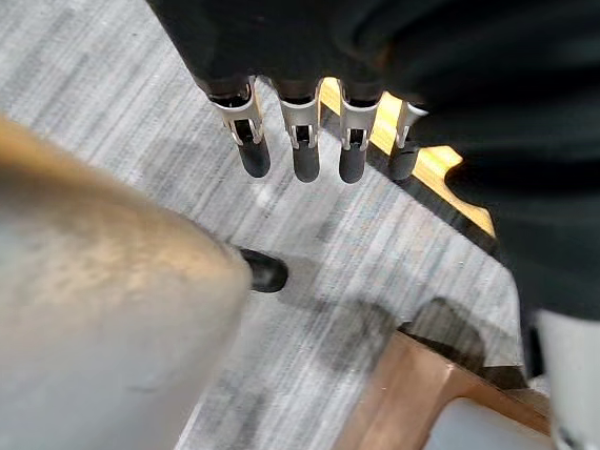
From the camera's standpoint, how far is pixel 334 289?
0.582 metres

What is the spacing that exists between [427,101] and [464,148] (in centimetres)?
1.3

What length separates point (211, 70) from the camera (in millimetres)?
89

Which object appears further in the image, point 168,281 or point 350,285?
point 350,285

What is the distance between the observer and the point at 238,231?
0.561 m

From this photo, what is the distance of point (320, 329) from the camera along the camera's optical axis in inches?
22.64

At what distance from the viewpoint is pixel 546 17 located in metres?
0.043

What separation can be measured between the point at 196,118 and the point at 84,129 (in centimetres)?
17.0

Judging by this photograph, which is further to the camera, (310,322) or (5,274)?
(310,322)

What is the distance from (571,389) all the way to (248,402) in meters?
0.576

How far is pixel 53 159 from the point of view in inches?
4.20

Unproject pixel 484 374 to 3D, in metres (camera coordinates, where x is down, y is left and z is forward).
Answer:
(0.305, -0.377, 0.627)

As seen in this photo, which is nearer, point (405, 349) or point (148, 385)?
point (148, 385)

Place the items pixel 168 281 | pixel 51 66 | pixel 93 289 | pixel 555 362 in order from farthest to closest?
pixel 51 66 > pixel 168 281 > pixel 93 289 > pixel 555 362

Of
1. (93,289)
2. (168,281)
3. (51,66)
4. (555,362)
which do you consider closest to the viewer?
(555,362)

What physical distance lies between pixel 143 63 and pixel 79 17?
12.2cm

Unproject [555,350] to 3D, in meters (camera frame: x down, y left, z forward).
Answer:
(0.026, -0.053, 0.063)

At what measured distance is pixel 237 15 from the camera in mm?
67

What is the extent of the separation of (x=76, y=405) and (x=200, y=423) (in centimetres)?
54.0

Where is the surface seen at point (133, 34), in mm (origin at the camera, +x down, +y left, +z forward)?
(-316, 273, 560)

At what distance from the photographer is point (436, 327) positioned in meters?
0.608

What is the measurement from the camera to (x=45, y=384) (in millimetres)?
80
